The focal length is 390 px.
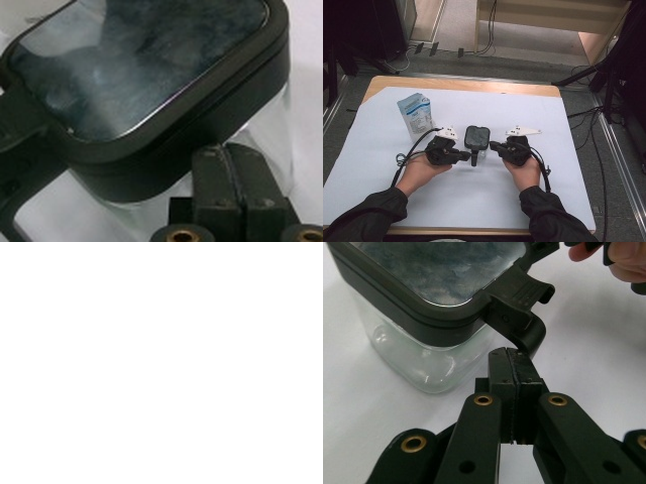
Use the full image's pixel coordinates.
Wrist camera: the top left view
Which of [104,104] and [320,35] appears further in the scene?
[320,35]

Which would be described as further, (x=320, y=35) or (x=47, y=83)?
(x=320, y=35)

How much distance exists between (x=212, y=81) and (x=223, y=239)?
2.03 inches

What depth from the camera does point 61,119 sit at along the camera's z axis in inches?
4.67

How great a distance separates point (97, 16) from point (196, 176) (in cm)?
6.9

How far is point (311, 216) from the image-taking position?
0.507ft

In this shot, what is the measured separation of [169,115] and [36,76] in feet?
0.141

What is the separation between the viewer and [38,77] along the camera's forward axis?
0.115 m

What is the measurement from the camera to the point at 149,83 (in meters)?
0.118

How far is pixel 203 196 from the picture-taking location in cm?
7.8

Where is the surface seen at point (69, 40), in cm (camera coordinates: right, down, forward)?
(-2.8, -2.4, 12.4)

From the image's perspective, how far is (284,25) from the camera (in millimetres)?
98

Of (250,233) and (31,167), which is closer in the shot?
(250,233)

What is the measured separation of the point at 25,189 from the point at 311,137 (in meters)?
0.126

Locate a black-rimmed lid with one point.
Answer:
(146, 49)

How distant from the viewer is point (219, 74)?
0.373ft

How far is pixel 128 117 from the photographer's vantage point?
0.105 meters

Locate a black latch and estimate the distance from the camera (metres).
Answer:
[6,151], 0.118 metres

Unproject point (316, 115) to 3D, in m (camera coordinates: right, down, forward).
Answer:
(0.076, -0.003, 0.187)
